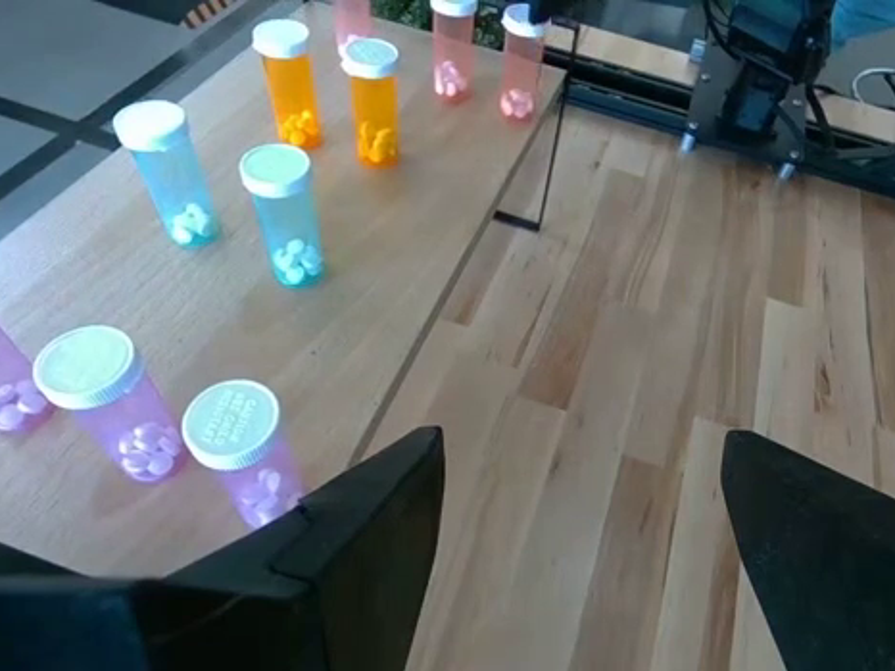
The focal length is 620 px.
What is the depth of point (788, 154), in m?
0.64
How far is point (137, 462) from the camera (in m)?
0.22
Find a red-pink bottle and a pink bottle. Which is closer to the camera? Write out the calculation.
Red-pink bottle: pixel (448, 50), depth ≈ 38.1 cm
Pink bottle: pixel (89, 375), depth ≈ 18.1 cm
Depths: 18.1 < 38.1
Closer: pink bottle
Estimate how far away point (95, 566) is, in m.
0.21
